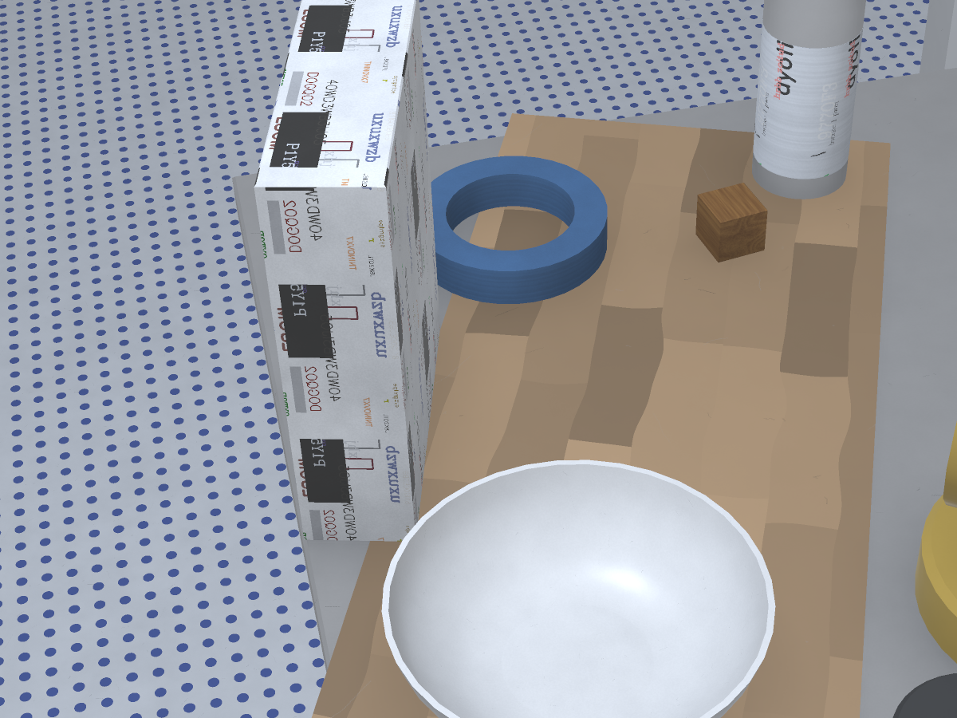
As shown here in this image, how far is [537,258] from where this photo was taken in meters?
1.050

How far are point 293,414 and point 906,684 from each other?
308 millimetres

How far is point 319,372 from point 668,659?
0.208 metres

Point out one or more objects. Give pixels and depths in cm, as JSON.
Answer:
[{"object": "box", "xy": [352, 265], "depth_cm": 80.5}, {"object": "cube", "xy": [731, 222], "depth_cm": 106.2}]

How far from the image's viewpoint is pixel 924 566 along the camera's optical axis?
853 mm

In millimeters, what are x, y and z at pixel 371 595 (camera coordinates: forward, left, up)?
(892, 52, -114)

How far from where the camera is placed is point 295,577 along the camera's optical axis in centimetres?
206.0

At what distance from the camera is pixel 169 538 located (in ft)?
6.931

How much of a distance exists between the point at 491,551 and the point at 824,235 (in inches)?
13.15

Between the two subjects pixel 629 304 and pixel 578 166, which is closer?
pixel 629 304

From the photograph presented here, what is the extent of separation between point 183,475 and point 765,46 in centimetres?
126.8

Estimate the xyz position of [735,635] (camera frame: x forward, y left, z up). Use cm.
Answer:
(83.4, -11.6, -12.5)

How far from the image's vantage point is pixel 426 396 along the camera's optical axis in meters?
0.964

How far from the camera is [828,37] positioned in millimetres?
1050

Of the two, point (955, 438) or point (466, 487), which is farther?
point (466, 487)

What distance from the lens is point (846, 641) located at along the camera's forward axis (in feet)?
2.820

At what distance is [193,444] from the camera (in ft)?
7.315

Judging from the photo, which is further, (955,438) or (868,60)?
(868,60)
